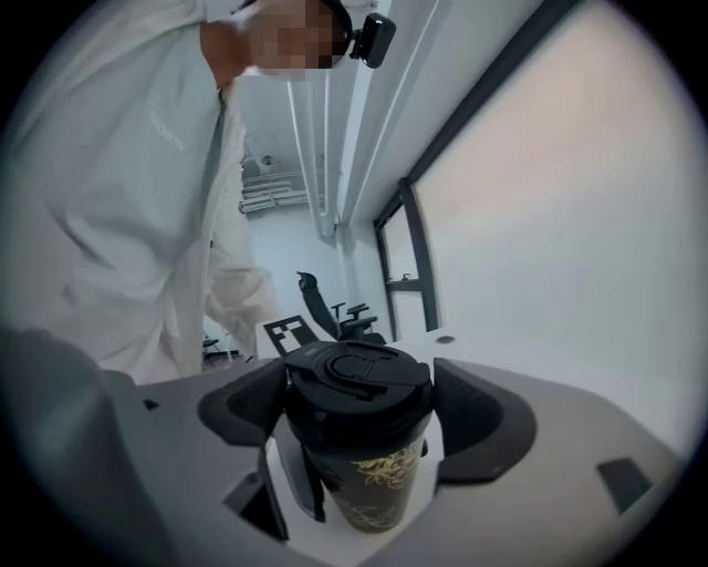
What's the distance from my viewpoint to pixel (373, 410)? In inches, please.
2.8

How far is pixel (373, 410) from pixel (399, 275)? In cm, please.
195.2

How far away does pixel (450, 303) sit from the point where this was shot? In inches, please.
44.4

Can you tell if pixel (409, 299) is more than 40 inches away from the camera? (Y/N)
Y.

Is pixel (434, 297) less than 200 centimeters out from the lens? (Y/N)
Y.

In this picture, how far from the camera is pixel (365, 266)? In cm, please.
219.1

